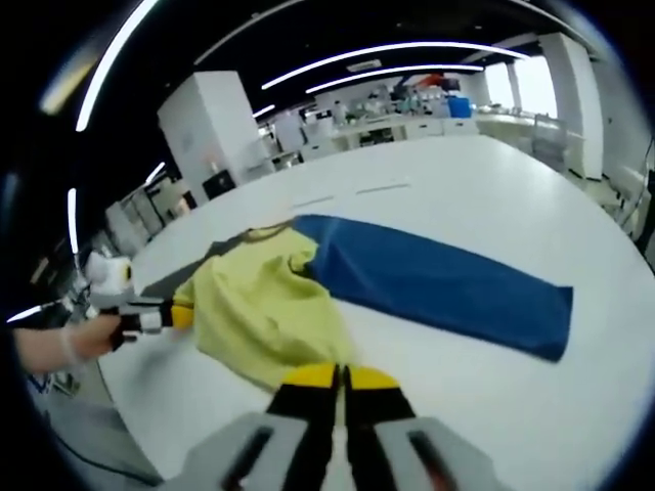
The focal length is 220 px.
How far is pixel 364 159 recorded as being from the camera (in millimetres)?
709

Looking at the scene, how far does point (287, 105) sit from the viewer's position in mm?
5016

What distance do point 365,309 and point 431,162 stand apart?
0.493 metres

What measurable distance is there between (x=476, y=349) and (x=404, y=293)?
0.090 metres

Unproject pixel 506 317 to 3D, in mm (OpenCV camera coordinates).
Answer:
(146, 48, 140)

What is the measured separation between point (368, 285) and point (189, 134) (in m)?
3.211

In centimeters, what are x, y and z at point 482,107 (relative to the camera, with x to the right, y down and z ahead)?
(352.2, -377.9, 329.5)

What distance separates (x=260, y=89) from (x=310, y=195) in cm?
563.6

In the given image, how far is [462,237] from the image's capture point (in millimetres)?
239

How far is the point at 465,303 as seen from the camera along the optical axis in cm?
16.9

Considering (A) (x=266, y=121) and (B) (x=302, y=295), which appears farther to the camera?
(A) (x=266, y=121)

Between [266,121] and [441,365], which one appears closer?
[441,365]

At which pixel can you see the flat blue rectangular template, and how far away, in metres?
[440,281], 0.198 metres

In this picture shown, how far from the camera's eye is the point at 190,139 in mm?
2038

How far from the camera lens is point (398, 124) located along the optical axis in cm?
188.2

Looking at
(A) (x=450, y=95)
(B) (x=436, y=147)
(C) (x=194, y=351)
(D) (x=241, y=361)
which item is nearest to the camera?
(D) (x=241, y=361)

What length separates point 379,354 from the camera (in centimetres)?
16.3

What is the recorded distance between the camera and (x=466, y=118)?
1.657m
